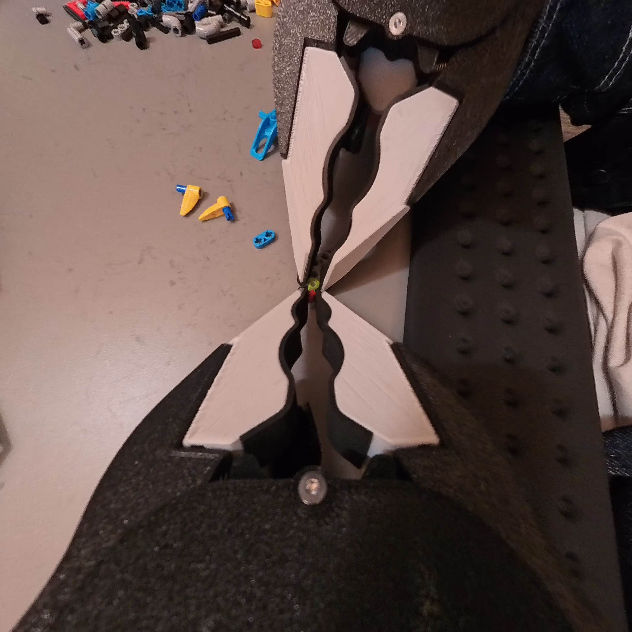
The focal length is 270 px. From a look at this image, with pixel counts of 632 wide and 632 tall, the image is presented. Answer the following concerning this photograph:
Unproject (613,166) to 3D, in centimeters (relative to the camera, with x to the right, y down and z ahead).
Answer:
(25.6, -12.9, 22.8)

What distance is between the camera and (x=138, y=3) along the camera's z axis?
0.24 meters

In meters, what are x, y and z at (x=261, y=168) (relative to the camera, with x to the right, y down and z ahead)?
(-0.040, -0.108, 0.194)

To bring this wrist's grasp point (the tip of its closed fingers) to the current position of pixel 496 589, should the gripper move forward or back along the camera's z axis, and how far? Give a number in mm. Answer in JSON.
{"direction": "back", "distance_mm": 113}

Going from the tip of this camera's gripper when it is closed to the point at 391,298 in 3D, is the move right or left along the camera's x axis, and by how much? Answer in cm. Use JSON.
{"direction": "right", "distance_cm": 4.8}

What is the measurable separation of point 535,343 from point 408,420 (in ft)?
0.39

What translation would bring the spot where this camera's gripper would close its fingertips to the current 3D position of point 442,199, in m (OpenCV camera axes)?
(0.080, -0.060, 0.016)

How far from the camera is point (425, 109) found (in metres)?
0.11

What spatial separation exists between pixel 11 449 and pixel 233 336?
12.1cm

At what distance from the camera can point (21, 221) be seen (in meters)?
0.17

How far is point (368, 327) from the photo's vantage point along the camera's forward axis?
0.340ft

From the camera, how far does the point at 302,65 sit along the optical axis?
0.11 meters

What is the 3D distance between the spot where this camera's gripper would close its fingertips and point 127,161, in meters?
0.17

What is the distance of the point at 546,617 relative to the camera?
1.48 inches

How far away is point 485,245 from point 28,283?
276 millimetres

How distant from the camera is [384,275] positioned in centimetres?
17.2

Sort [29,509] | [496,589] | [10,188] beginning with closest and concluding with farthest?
[496,589] → [29,509] → [10,188]

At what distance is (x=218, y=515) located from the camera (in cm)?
4.7

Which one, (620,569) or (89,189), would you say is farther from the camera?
(89,189)

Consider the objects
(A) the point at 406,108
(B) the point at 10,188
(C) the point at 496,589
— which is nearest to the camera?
(C) the point at 496,589

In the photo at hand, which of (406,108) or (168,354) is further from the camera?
(168,354)

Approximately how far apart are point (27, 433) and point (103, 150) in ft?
0.62

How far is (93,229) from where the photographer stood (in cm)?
17.4

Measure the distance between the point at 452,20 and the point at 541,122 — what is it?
0.514 ft

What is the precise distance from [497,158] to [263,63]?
20.6 centimetres

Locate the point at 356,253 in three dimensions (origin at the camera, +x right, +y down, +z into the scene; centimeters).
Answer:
(2.1, -3.3, 14.0)

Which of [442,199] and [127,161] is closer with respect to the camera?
[442,199]
